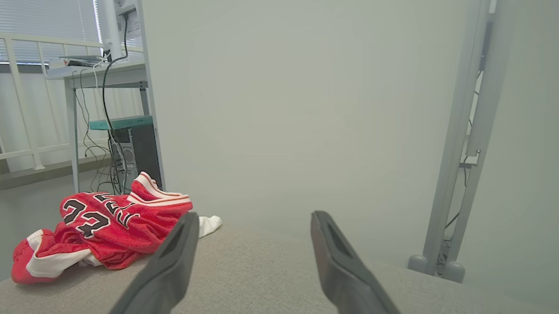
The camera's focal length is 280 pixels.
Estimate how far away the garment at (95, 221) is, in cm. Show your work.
Actual size ≈ 12.8 cm
Opposite edges: (85, 192), (111, 268)
Size in pixels = √((111 - 85)² + (268 - 192)²) = 80 px
Distance = focal length × actual size / size in pixels = 280 × 12.8 / 80 = 44.8 cm
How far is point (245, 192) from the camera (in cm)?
93.5
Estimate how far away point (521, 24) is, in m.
0.456
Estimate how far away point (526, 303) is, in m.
0.328
